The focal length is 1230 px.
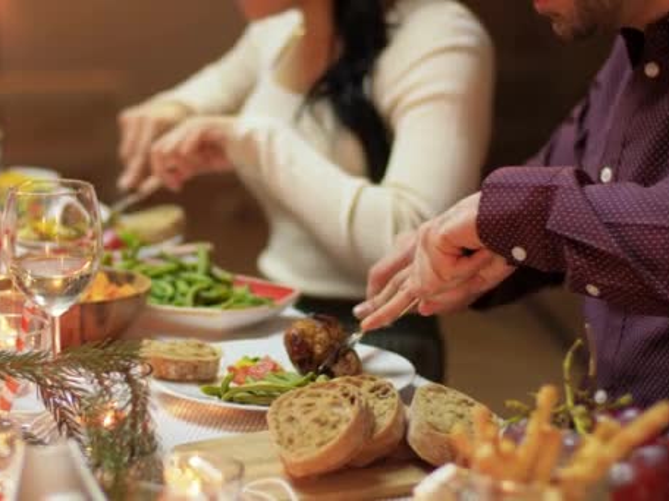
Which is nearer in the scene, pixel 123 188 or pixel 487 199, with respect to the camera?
pixel 487 199

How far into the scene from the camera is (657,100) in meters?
1.49

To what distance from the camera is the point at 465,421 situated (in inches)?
43.2

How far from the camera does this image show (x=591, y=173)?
66.2 inches

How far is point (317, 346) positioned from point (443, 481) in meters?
0.45

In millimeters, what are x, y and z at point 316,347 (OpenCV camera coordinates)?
(-20, 106, 1332)

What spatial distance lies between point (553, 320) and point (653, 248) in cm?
316

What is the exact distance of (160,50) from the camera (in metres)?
5.65

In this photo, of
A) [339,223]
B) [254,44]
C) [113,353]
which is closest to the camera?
[113,353]

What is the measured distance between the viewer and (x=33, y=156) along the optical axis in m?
5.53

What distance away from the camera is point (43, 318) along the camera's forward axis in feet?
3.96

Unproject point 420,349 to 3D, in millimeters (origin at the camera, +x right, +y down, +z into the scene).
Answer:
(129, 149, 1848)

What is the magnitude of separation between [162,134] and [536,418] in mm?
1815

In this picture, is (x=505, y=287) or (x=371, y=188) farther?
(x=371, y=188)

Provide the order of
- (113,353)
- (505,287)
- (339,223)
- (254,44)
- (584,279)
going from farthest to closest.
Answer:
(254,44)
(339,223)
(505,287)
(584,279)
(113,353)

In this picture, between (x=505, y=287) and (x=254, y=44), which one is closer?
(x=505, y=287)

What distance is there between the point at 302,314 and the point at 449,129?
1.84 feet

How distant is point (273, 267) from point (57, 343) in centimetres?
110

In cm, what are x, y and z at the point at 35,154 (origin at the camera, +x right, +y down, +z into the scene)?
(-135, -43, 553)

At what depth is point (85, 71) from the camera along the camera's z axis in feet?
18.4

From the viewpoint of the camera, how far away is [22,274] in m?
1.20

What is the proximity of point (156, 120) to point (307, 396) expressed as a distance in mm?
1419

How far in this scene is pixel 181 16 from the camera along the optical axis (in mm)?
5642
